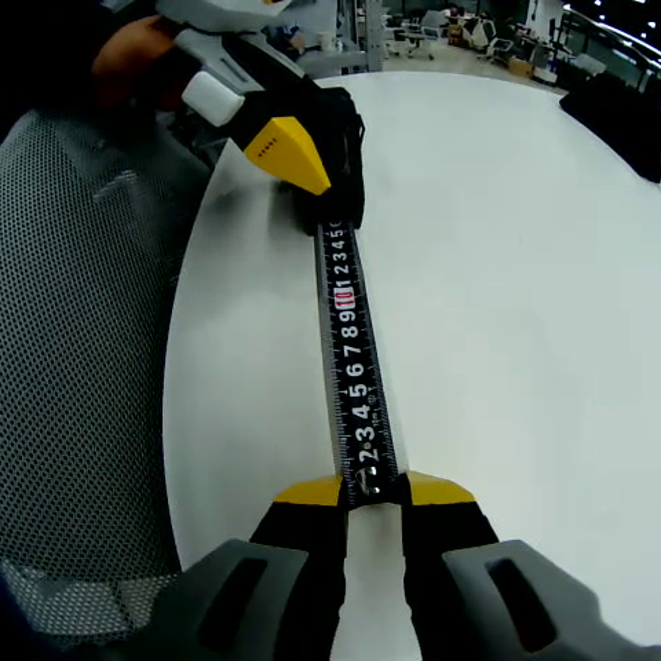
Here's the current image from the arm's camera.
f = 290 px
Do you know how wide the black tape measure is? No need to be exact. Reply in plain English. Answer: The estimated width of the black tape measure is 1 inch.
